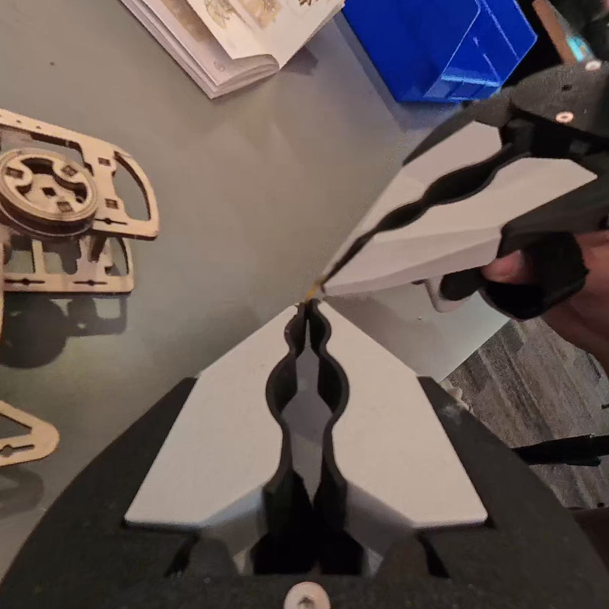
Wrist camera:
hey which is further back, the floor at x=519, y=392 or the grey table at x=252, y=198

It would be the floor.

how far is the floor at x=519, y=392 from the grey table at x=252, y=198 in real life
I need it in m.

That's roughly 1.803 m.

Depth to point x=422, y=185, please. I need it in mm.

Approximately 158 mm.

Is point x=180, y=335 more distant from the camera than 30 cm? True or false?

false

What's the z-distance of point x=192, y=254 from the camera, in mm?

It's 198 mm away.

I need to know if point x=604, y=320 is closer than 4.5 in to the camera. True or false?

false

